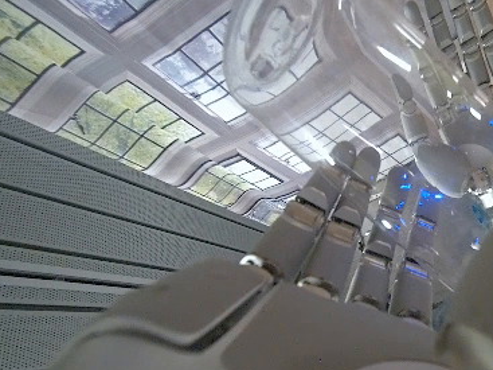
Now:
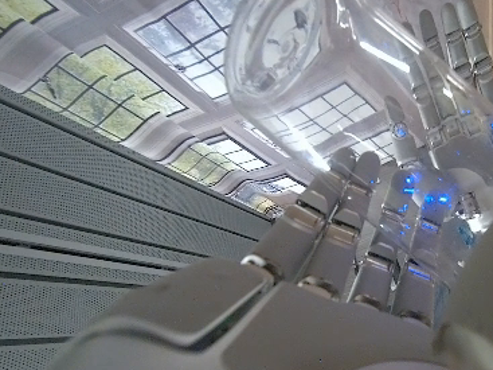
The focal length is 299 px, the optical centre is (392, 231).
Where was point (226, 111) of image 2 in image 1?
[239, 132]
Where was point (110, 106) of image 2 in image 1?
[133, 138]
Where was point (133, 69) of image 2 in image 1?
[153, 100]
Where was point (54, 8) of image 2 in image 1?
[81, 51]
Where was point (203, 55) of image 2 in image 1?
[216, 81]
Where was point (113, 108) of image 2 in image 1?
[136, 139]
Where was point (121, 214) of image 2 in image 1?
[146, 244]
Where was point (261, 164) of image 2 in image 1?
[274, 182]
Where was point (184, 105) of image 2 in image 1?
[200, 131]
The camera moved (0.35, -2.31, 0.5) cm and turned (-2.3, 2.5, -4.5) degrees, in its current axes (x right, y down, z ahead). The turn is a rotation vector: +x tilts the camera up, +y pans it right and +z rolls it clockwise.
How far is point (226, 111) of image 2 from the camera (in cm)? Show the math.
Match in image 1: (239, 132)
Lens distortion: small, but non-square pixels can throw off triangulation
Depth ≈ 70.5 cm
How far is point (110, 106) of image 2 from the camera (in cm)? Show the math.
Match in image 1: (133, 138)
Lens distortion: small, but non-square pixels can throw off triangulation
Depth ≈ 65.7 cm
